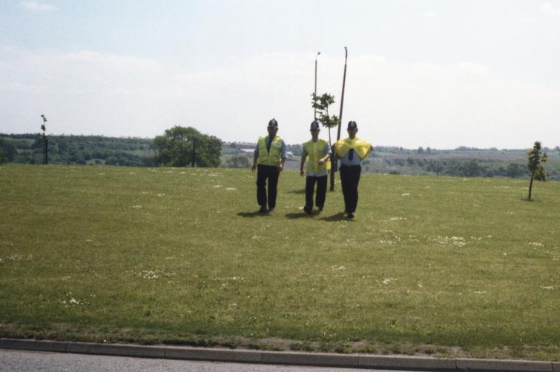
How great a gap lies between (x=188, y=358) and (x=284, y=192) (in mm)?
20760

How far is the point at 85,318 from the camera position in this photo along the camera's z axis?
9883 millimetres

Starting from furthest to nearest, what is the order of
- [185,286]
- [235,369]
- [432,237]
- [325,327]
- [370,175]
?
[370,175]
[432,237]
[185,286]
[325,327]
[235,369]

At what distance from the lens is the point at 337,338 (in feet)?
29.3

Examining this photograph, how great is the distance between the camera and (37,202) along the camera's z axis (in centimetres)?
2286

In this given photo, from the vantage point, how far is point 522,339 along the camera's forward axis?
8.90 m

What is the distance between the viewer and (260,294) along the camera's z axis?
1154 centimetres

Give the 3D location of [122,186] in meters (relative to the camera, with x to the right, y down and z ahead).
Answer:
(-6.90, 0.02, 28.99)

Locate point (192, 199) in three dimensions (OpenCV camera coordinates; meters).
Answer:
(-3.37, 0.53, 25.44)

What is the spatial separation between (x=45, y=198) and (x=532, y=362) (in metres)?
19.9

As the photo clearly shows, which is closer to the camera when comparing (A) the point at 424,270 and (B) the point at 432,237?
(A) the point at 424,270

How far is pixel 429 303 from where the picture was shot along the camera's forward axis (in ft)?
36.0

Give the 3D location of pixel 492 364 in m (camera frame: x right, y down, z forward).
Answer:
(2.65, 2.24, 7.94)

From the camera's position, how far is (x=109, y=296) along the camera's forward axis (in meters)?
11.3

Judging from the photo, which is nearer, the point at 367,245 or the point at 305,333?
the point at 305,333

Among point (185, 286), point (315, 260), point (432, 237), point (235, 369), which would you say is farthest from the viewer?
point (432, 237)

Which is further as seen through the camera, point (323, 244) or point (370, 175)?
point (370, 175)

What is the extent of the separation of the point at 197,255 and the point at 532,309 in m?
7.61

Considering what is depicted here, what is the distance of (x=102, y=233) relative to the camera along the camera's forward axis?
17.7 meters

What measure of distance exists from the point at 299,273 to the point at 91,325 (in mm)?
4913

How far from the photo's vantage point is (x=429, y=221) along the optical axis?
2169 centimetres

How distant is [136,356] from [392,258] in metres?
8.07

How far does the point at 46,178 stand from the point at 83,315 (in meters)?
22.4
